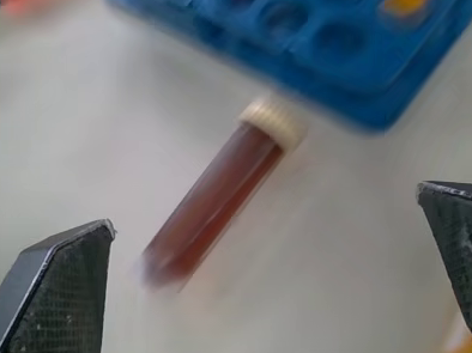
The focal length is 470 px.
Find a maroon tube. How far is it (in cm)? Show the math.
Pixel: (206, 192)
Endpoints: (146, 280), (289, 105)
Size in the image = √((289 − 146)² + (280 − 105)²) = 226 px
Actual size ≈ 12.5 cm
Distance from the camera = focal length × actual size / size in the image = 470 × 12.5 / 226 = 26.0 cm
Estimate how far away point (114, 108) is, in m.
0.298
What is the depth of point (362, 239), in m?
0.233
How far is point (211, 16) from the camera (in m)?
0.270
